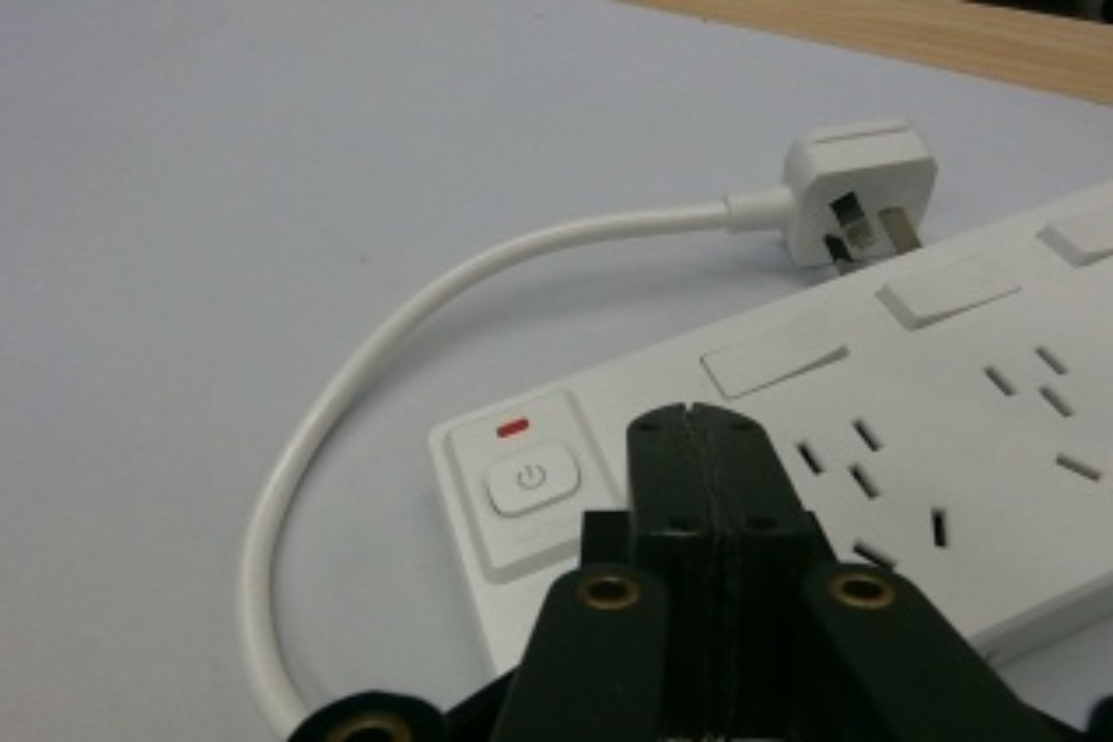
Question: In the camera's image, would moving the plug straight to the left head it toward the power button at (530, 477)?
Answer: yes

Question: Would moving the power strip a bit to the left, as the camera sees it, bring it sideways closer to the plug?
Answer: yes

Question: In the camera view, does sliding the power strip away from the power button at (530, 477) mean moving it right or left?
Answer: right

